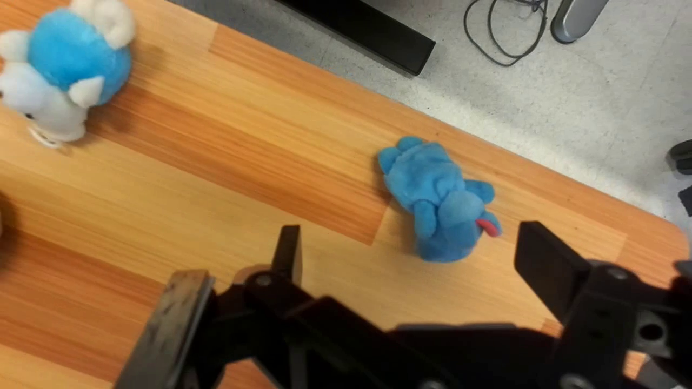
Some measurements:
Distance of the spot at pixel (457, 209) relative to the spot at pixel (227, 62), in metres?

approx. 0.140 metres

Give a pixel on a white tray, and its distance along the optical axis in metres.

not found

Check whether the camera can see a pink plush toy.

no

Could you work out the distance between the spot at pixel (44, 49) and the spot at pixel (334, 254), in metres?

approx. 0.162 metres

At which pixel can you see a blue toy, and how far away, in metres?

(433, 189), 0.201 metres

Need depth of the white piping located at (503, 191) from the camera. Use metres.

can't see any white piping

